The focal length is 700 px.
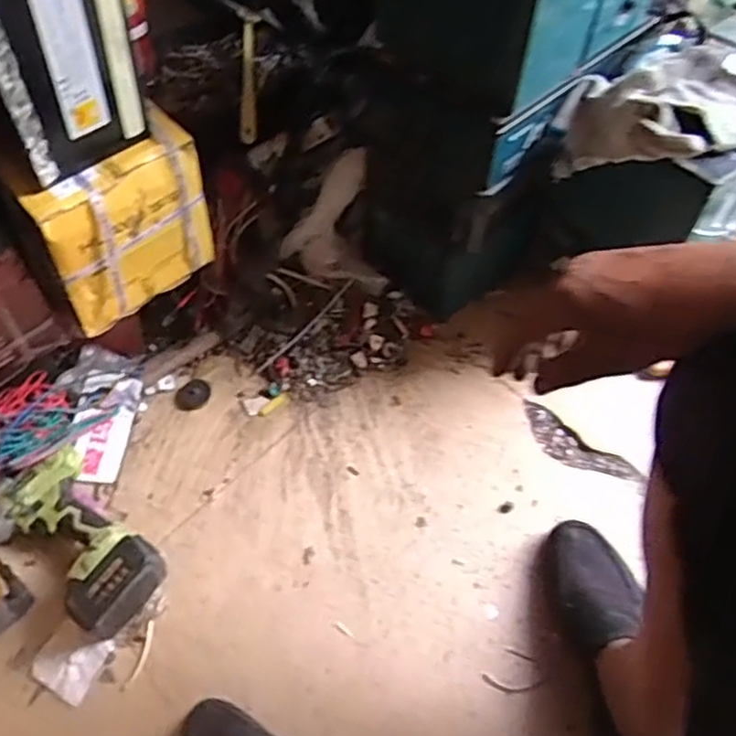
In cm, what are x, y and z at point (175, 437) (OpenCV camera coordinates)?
(-27.6, 9.8, 98.1)

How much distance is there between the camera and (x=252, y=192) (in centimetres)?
105.3

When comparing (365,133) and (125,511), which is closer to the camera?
(125,511)

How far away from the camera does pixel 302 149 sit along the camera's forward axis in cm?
103.7

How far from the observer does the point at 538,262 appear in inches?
40.94

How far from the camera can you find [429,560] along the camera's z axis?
2.980ft

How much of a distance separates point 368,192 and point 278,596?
1.814 feet

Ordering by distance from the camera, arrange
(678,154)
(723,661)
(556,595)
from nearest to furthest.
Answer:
(723,661) < (678,154) < (556,595)

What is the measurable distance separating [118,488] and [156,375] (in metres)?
0.171

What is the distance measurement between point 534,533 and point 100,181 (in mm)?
663

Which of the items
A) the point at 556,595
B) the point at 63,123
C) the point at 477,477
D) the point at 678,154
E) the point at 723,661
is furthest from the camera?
the point at 477,477

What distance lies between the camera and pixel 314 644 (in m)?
0.855

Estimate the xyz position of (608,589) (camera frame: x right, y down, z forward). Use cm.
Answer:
(25.6, 23.7, 84.7)

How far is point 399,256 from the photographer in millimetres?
1091

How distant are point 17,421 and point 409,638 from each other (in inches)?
22.33

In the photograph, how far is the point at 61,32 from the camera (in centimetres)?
55.9

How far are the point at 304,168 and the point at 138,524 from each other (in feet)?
1.870

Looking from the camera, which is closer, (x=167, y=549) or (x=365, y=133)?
(x=167, y=549)

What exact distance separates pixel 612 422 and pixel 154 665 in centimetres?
64.6

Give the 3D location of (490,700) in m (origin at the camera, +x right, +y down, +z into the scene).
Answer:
(0.125, 0.355, 0.829)

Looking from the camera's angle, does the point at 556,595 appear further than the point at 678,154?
Yes

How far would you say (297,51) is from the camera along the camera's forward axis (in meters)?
1.064

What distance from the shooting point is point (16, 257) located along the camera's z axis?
2.528 ft
